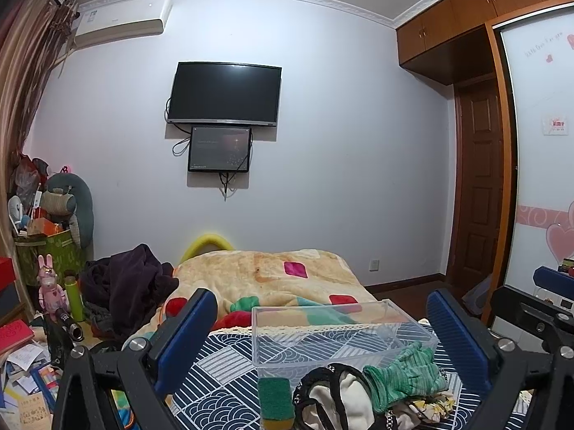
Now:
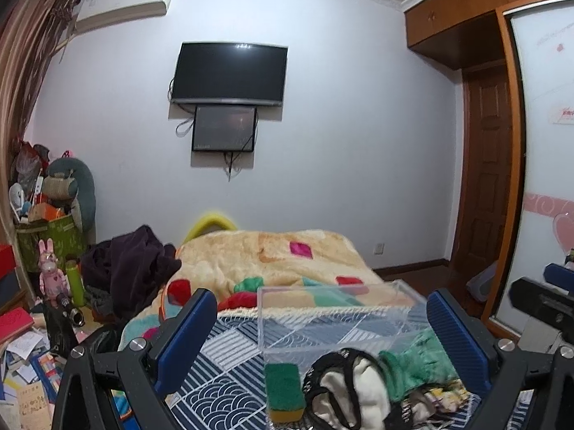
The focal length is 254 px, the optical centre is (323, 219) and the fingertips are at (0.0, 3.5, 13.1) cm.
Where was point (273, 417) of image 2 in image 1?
[266, 426]
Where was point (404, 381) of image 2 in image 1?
[388, 394]
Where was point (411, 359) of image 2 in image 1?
[394, 374]
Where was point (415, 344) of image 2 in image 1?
[399, 360]
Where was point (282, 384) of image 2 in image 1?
[274, 397]
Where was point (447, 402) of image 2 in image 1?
[431, 413]
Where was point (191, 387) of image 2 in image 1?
[190, 400]
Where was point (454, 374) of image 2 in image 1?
[438, 387]
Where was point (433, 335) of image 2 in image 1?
[417, 350]
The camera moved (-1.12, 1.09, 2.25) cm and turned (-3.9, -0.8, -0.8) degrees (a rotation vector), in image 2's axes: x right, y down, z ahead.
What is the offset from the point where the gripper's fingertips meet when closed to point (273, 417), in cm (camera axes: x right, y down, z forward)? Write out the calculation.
In image 1: (266, 426)
Lens distortion: too large to triangulate
Depth: about 17.5 cm
Right of the camera: about -4.6 cm
Down from the camera: about 18.0 cm
From the fingertips = (right, down, depth) - fingertips = (-4.6, 18.0, 17.5) - (0.0, 3.5, 13.1) = (-4.6, 14.5, 4.4) cm
Between the fingers? no
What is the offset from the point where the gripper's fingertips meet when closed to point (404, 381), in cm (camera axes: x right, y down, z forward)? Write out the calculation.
In image 1: (388, 394)
Lens distortion: too large to triangulate
Depth: about 20.5 cm
Right of the camera: about 8.1 cm
Down from the camera: about 16.2 cm
From the fingertips = (right, down, depth) - fingertips = (8.1, 16.2, 20.5) - (0.0, 3.5, 13.1) = (8.1, 12.7, 7.4) cm
Between the fingers? no
